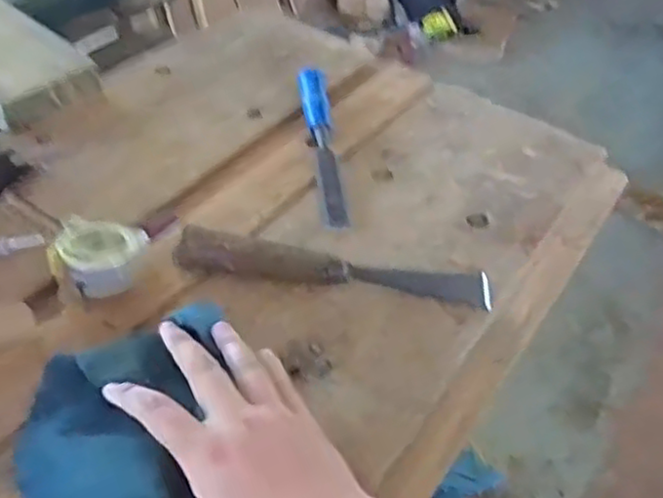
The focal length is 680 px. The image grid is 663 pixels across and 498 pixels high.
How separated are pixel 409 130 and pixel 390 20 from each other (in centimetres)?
196.7

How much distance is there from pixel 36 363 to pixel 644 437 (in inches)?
53.94

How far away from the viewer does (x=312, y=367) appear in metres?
0.495

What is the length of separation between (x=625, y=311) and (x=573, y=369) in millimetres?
240

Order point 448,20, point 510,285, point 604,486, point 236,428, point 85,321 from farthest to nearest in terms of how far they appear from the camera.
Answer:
1. point 448,20
2. point 604,486
3. point 510,285
4. point 85,321
5. point 236,428

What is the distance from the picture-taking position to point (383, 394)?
1.598ft

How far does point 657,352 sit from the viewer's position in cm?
161.8

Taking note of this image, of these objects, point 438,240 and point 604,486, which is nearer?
point 438,240

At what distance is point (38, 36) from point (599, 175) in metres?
0.593

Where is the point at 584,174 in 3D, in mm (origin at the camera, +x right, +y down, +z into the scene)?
(253, -75, 683)

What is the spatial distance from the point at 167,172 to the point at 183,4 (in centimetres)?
190.0

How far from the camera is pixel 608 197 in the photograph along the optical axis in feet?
2.232

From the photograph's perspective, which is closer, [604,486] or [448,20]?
[604,486]

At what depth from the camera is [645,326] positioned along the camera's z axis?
1.652 metres

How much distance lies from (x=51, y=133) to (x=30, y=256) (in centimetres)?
17.3

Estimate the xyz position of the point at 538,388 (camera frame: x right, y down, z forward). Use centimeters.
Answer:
(45.3, 30.4, 149.3)

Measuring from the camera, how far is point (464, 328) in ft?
1.753

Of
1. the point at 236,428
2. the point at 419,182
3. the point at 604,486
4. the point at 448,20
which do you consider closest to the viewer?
the point at 236,428

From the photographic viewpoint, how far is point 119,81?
76.5 cm

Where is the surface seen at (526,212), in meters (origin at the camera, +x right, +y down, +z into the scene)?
(0.182, -0.034, 0.639)

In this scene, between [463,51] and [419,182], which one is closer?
[419,182]

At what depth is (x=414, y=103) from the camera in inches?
30.16

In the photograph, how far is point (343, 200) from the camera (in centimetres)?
62.4
